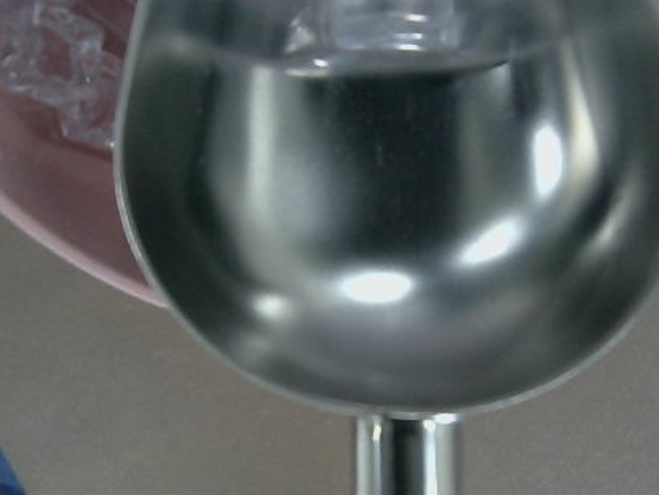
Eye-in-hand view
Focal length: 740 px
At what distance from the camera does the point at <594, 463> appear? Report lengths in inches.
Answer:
roughly 10.5 inches
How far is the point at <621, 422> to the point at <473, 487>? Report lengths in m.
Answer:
roughly 0.059 meters
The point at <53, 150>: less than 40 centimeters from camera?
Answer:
yes
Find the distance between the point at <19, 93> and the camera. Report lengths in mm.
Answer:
roughly 186 millimeters
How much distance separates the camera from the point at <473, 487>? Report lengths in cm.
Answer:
roughly 27.0 centimeters
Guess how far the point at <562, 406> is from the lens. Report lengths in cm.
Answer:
roughly 26.3 centimeters
